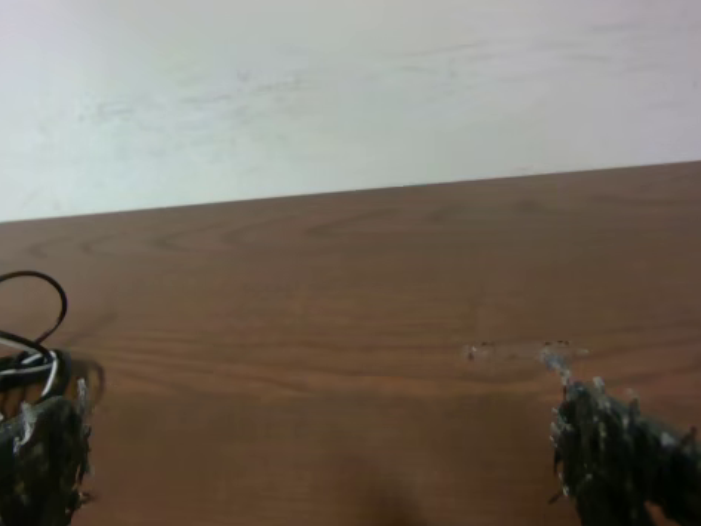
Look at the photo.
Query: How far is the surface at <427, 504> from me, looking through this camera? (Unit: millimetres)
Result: 258
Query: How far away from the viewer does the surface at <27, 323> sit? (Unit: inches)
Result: 17.4
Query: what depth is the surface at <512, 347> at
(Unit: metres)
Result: 0.350
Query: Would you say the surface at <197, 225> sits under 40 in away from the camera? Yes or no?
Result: Yes.
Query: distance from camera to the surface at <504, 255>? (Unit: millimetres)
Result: 451
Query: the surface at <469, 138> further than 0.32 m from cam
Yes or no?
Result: Yes.
